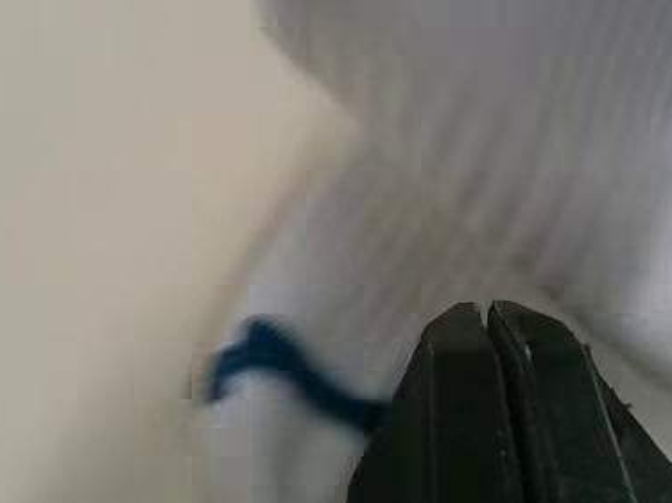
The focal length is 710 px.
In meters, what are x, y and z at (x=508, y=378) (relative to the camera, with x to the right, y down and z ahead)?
(0.017, 0.013, 0.071)

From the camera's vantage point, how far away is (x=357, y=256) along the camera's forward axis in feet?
0.353

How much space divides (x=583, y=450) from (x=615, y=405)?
1.0 cm

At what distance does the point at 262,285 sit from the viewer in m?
0.112

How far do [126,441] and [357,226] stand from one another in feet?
0.175

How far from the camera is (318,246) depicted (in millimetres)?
111

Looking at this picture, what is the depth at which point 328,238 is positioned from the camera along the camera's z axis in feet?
0.361

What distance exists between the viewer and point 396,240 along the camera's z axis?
10.5 cm

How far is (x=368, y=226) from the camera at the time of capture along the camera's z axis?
0.108m

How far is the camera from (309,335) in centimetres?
10.5

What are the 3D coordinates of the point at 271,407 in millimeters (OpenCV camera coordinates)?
(-9, 22, 102)

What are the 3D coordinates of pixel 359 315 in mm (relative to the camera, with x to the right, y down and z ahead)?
(4, 9, 105)

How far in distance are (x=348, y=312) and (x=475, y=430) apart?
4.4 cm

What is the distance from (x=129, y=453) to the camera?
0.121 meters

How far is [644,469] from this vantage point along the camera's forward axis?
2.45 inches
